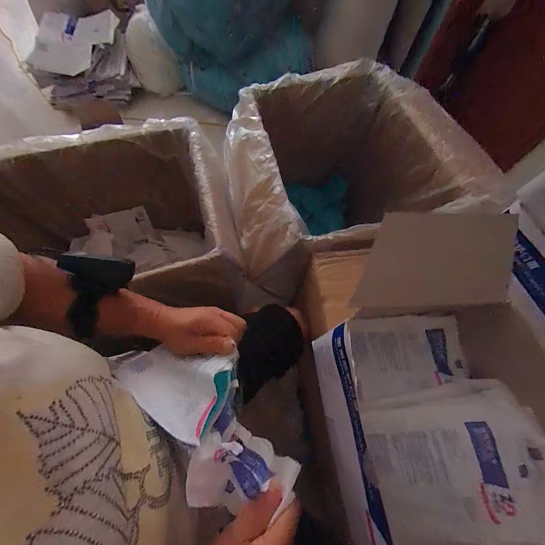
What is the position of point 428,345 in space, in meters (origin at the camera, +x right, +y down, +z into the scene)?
(0.213, 0.099, 0.327)

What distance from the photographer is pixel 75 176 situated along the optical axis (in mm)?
680

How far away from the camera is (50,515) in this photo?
5.44 inches

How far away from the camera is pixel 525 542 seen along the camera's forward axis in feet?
0.78

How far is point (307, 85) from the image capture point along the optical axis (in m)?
0.75

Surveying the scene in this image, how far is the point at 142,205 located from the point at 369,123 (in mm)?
805

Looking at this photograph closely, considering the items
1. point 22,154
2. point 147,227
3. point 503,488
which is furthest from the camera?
point 147,227

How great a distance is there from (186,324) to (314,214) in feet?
2.79

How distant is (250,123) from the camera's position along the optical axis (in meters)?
0.69

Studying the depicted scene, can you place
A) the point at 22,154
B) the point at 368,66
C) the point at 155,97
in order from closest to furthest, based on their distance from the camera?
the point at 22,154 < the point at 368,66 < the point at 155,97

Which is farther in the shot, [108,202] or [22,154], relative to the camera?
[108,202]

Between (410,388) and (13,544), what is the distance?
1.168 ft

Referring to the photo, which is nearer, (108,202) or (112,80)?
(108,202)

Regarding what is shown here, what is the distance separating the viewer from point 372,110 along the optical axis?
0.75m

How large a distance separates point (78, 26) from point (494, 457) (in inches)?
96.74

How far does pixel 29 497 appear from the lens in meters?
0.14

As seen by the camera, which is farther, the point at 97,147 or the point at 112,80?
the point at 112,80

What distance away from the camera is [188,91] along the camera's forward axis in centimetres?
157.9

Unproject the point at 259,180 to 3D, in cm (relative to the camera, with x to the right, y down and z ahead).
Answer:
(-3.2, -22.6, 59.3)

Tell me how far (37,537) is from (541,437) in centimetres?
43.5

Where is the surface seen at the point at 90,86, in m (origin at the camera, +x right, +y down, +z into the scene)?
(-1.059, -1.083, 1.398)

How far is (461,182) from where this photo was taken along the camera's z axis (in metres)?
0.55

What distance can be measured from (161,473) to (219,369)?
100 mm
